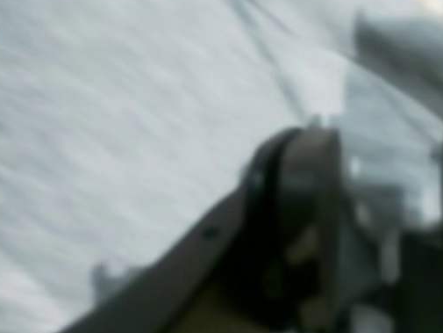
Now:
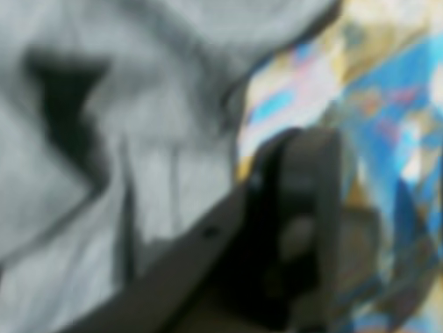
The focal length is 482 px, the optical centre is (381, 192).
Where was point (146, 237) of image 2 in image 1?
hidden
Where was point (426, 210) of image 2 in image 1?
out of view
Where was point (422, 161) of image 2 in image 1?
out of view
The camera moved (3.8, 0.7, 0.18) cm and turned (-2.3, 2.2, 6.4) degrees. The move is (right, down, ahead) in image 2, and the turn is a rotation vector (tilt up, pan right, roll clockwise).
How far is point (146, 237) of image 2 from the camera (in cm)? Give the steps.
Match in image 1: hidden, so can't triangulate
Estimated depth ≈ 18.3 cm
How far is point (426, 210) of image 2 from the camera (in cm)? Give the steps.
Match in image 1: out of view, so can't triangulate
Estimated depth ≈ 21.9 cm
